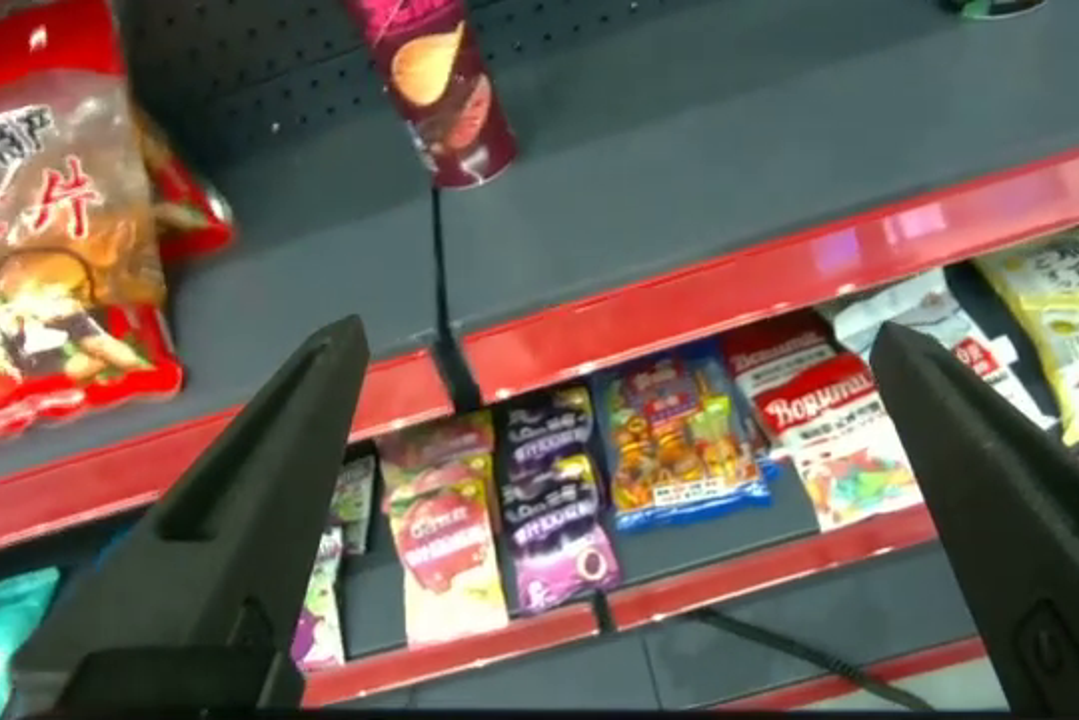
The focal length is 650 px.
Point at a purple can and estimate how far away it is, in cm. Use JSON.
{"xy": [556, 537], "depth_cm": 68.8}
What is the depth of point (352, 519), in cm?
77.8
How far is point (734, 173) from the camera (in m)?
0.377
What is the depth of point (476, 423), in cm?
80.0
